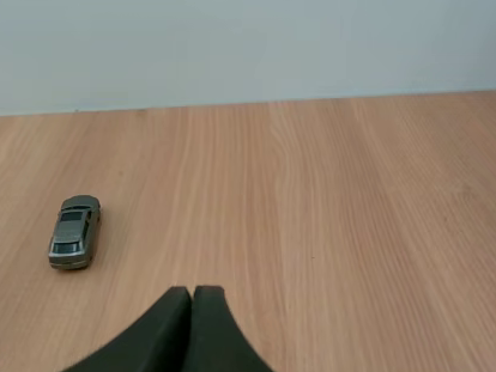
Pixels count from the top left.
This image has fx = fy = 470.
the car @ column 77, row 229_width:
2.8 centimeters
